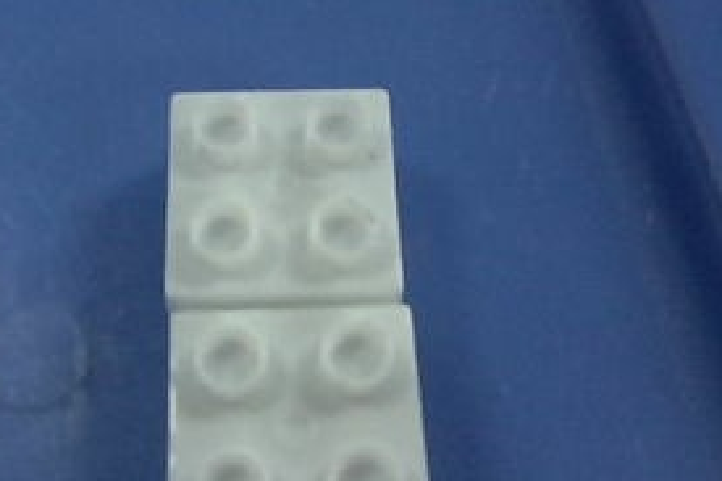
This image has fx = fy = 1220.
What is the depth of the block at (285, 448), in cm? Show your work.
Physical size ≈ 3.2 cm
Edges: (168, 452), (423, 444)
Size in the image = sqrt((423 - 168)^2 + (452 - 444)^2) = 255 px
Depth = focal length * physical size / size in the image = 1220 * 3.2 / 255 = 15.3 cm
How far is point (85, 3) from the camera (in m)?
0.21
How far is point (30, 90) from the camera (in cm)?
20.2
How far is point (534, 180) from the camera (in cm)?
19.3
